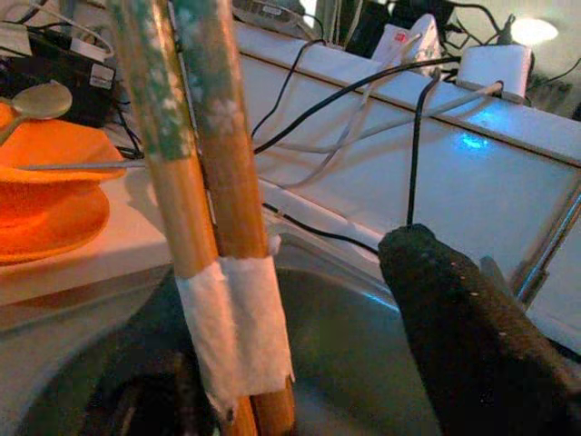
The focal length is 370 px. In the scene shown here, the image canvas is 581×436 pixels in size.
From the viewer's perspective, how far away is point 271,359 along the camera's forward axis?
2.51 inches

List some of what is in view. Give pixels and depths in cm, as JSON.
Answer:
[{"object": "chopsticks", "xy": [238, 204], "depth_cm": 6.1}]

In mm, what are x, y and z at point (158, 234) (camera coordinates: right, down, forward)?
(-124, 22, 348)

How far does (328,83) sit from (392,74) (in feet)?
0.298

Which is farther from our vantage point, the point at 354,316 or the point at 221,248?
the point at 354,316

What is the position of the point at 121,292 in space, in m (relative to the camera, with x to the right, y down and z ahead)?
(-0.112, 0.054, 0.243)

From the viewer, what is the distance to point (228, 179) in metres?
0.060

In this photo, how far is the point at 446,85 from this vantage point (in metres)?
0.414

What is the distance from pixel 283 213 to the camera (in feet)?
1.746

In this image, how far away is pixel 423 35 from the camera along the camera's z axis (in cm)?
44.3

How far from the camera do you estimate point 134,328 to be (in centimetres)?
6.4

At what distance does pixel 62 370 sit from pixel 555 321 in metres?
0.478

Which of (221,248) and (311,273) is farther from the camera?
(311,273)

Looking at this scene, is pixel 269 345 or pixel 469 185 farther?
pixel 469 185

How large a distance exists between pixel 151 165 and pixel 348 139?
0.402m

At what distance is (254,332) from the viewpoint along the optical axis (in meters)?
0.062

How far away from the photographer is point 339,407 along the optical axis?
41.0 centimetres

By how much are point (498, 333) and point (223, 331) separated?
0.151 feet
